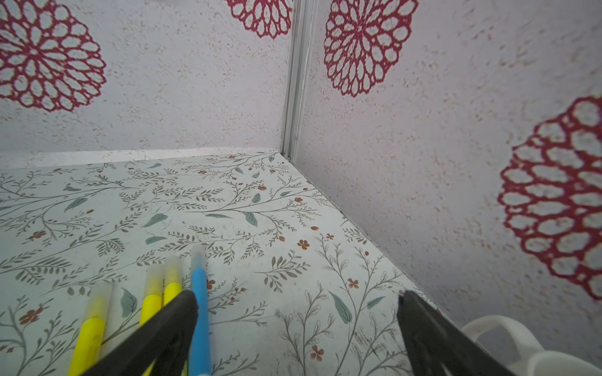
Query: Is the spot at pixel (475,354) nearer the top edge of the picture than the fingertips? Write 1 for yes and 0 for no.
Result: 0
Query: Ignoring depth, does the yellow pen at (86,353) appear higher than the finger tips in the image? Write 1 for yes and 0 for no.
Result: 0
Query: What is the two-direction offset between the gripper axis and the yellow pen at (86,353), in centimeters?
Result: 15.8 left and 8.7 down
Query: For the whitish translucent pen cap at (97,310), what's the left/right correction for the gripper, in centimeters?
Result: 17.5 left
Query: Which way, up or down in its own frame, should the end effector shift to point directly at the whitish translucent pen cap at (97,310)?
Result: down
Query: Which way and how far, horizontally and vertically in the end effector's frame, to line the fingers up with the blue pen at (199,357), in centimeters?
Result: 7.8 left and 9.8 down
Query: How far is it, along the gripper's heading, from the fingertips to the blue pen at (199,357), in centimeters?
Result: 2.7
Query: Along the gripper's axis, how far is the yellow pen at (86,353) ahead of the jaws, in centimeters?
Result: 2.3
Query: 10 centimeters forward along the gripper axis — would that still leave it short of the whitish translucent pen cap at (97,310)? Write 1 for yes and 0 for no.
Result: 0
